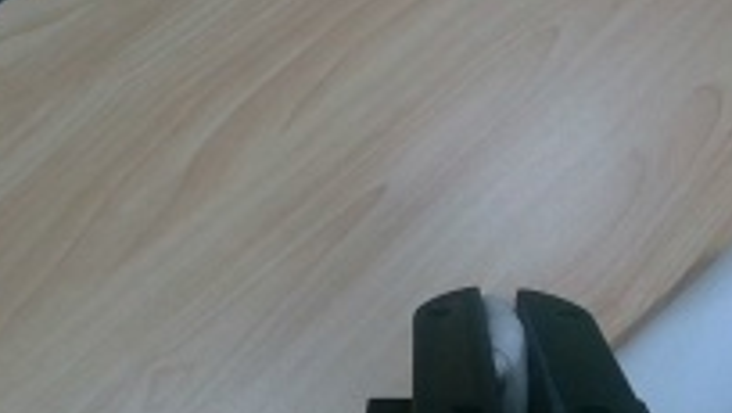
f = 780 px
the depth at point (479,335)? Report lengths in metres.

0.093

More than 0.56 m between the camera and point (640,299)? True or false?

False

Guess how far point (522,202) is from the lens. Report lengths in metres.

0.278

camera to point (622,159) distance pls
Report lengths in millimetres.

282

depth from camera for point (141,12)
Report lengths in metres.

0.347

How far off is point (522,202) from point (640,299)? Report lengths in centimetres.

5.4

